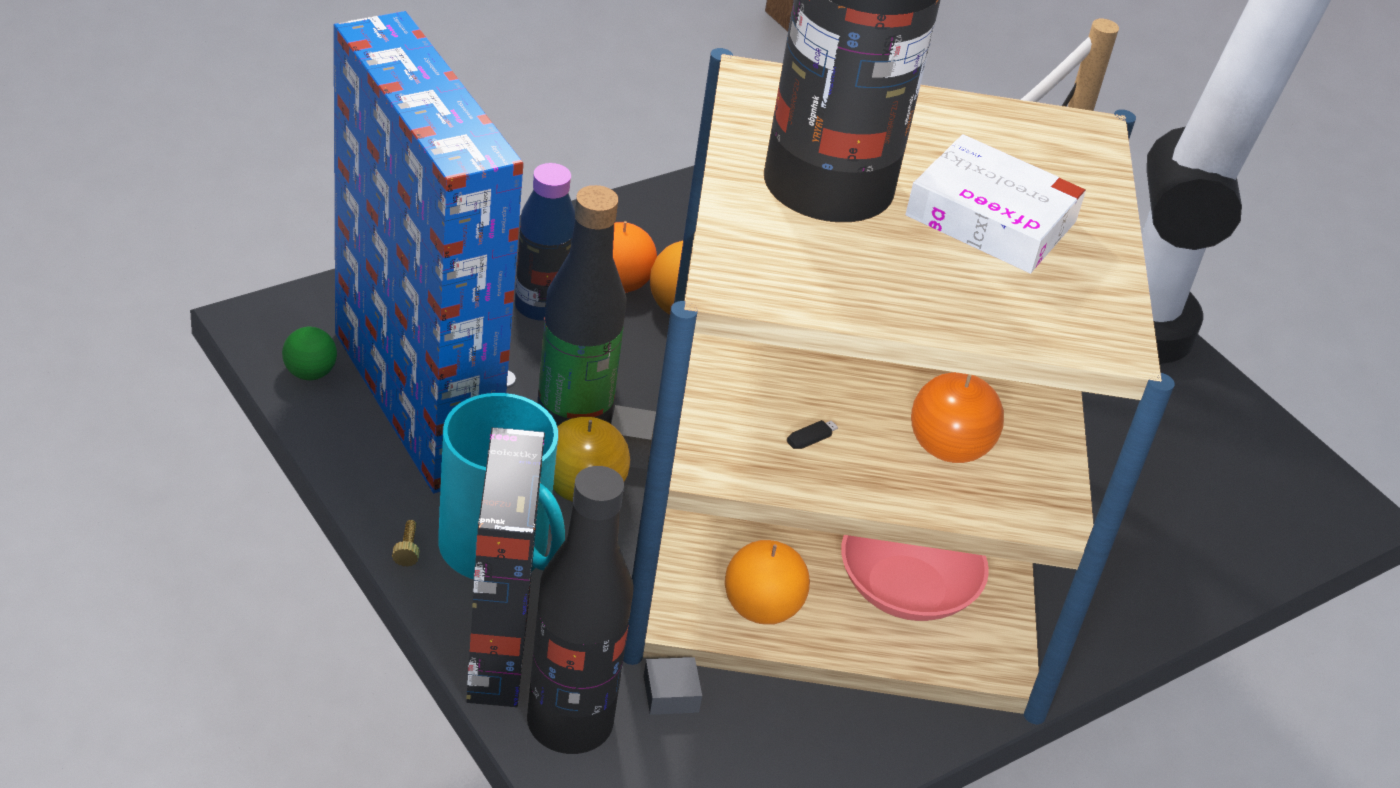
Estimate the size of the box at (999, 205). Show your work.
True span ≈ 9.7 cm
Opposite edges: (925, 172), (1064, 234)
Span in the image = √((1064 − 925)² + (234 − 172)²) = 152 px
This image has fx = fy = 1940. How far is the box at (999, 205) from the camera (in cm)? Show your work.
Depth = focal length × true span ÷ span in the image = 1940 × 9.7 ÷ 152 = 123.8 cm
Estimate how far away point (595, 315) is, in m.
1.434
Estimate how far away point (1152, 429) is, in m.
1.190
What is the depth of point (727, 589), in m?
1.383
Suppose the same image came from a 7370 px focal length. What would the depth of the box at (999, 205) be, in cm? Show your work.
Depth = focal length × true span ÷ span in the image = 7370 × 9.7 ÷ 152 = 470.3 cm
